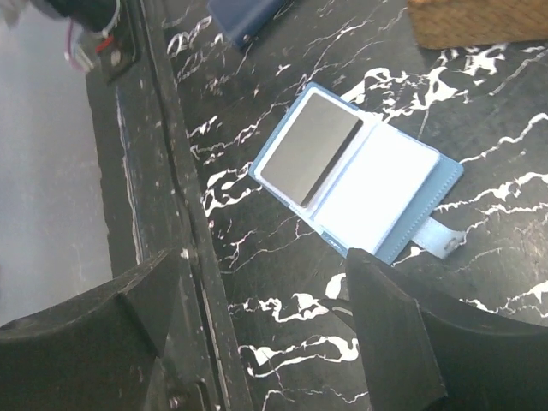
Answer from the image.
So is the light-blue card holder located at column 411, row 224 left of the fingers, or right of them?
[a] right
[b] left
[a]
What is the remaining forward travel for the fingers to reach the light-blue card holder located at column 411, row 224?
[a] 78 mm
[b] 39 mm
[a]
